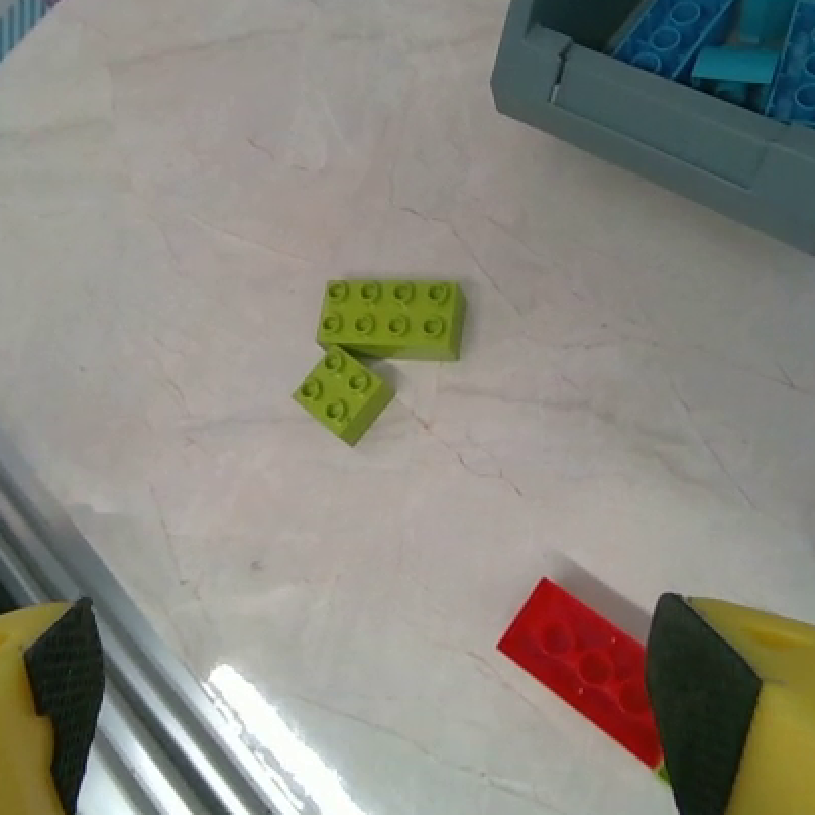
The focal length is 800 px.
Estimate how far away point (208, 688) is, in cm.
34.1
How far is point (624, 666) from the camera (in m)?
0.276
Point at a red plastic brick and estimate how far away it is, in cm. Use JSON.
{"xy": [559, 642], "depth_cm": 28.5}
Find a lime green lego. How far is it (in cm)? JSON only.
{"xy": [380, 319], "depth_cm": 36.0}
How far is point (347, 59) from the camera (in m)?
0.452
